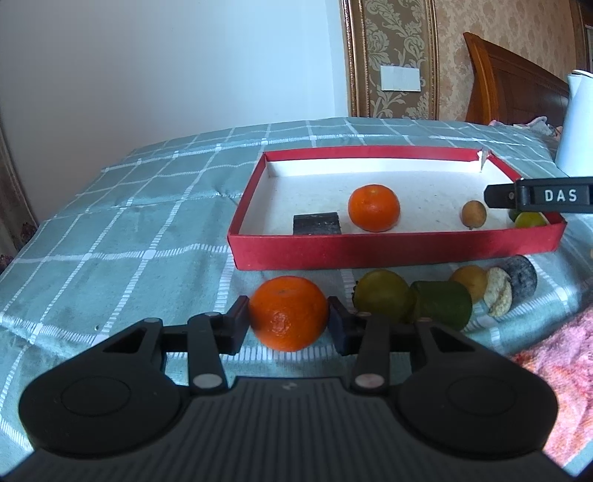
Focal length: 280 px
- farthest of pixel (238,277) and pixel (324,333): pixel (238,277)
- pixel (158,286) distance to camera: 20 cm
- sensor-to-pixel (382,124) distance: 57 cm
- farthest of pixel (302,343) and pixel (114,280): pixel (114,280)
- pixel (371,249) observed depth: 19 cm
